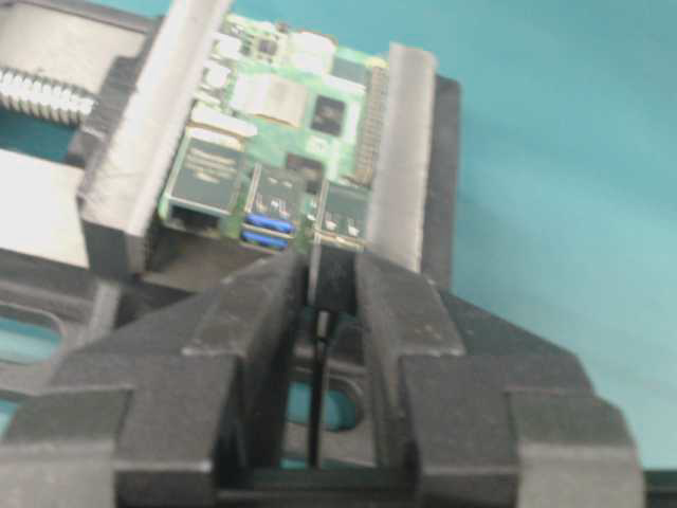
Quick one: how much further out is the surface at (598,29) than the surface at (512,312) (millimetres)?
It's 88 millimeters farther away.
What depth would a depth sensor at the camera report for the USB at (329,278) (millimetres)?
It's about 170 millimeters away.
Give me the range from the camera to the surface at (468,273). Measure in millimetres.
That's 274 millimeters.
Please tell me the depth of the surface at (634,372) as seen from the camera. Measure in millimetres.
Roughly 268 millimeters.
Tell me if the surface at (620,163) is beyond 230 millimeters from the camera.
yes
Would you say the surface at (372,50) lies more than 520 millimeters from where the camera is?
no
